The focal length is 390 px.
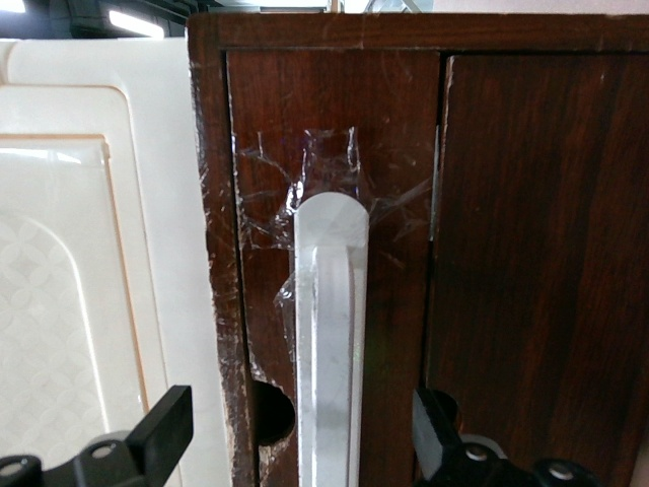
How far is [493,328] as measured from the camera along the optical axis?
0.595ft

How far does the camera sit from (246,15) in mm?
142

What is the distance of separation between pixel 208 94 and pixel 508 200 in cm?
12.7

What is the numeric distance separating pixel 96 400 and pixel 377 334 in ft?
0.49

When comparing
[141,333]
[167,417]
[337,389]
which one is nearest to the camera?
[167,417]

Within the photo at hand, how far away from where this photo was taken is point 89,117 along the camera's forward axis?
16.2cm

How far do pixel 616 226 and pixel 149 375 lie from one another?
227 millimetres

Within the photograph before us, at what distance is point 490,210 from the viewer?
16.4 cm

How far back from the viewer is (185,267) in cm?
18.0

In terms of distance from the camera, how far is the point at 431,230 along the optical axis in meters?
0.17

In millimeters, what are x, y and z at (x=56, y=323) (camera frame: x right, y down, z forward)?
(-133, 36, 191)

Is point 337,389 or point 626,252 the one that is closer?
point 337,389

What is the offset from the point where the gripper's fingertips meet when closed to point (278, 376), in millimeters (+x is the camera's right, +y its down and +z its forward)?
(-12, 9, 26)

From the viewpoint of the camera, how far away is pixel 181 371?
0.645 feet

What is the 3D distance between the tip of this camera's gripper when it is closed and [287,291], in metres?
0.04

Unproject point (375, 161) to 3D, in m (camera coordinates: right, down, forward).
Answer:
(0.019, -0.035, 0.159)

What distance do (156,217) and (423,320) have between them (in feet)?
0.42

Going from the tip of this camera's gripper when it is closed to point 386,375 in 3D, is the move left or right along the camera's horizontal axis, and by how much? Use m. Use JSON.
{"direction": "right", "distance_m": 0.041}

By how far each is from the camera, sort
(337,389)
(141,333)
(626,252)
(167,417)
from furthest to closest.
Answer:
(141,333) → (626,252) → (337,389) → (167,417)

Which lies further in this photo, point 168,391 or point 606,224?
point 606,224

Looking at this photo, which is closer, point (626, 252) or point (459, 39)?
point (459, 39)

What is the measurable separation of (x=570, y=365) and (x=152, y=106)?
22.2 cm

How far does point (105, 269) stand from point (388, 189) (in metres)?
0.13

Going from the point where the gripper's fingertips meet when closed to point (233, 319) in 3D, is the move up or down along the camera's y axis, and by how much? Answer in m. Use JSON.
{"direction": "up", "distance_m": 0.021}

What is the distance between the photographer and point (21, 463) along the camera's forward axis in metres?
0.10

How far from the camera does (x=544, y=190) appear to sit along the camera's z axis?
0.529ft

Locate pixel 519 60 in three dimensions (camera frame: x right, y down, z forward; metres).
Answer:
(0.072, -0.071, 0.146)
